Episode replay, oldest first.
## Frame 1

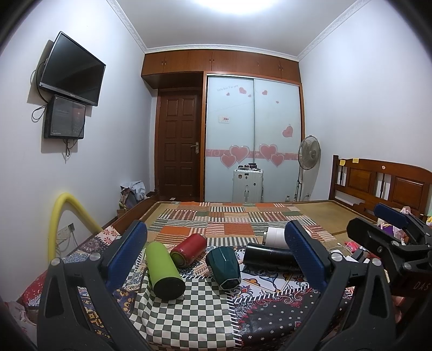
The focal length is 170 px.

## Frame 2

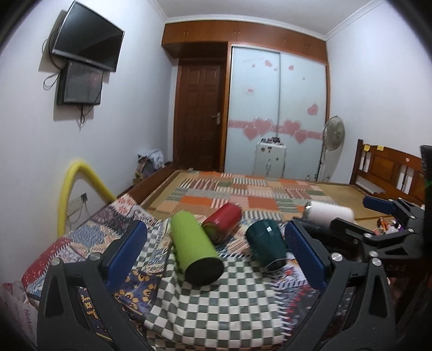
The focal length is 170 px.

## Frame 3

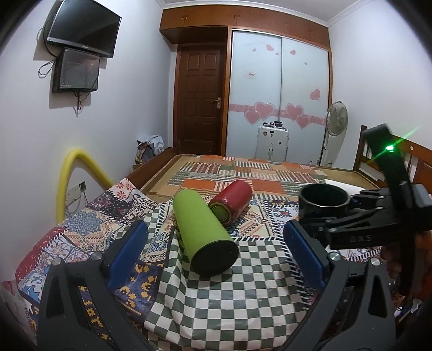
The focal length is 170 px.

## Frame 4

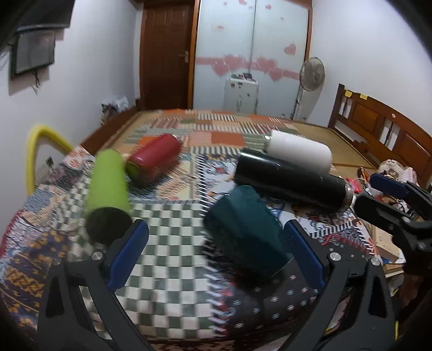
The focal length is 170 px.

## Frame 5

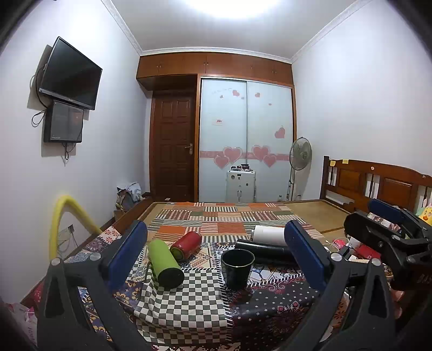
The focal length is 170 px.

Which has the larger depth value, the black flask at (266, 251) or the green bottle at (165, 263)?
Looks like the black flask.
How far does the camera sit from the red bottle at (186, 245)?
The red bottle at (186, 245) sits about 1.5 ft away.
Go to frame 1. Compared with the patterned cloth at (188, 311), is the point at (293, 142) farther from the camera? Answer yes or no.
yes
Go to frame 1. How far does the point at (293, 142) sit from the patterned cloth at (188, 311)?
Just about 8.2 ft.
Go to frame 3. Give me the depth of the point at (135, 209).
About 1.6 ft.
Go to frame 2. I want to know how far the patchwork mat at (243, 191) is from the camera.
Roughly 3.7 ft from the viewpoint.
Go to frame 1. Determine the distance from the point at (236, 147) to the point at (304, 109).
I'd say 4.2 ft.
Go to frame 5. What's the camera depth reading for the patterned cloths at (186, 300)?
Looks like 0.9 ft.
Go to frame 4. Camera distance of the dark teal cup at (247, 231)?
Somewhere near 0.5 ft.
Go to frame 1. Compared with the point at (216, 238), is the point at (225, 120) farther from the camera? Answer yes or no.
yes
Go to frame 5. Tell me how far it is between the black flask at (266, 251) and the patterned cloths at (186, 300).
They're about 0.8 ft apart.
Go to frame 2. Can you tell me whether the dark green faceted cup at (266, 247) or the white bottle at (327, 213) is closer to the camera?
Closer: the dark green faceted cup
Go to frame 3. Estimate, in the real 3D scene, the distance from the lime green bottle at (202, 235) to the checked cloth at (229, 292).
Just about 0.3 ft.
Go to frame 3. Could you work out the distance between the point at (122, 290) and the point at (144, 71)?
Looks like 7.2 ft.
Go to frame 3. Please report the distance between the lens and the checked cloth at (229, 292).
It's roughly 0.6 ft from the lens.
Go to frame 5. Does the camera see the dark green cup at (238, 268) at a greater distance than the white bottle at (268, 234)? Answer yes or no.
no
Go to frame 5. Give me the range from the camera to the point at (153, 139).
About 9.4 ft from the camera.
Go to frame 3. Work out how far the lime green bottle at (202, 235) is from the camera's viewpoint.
The depth is 0.6 ft.
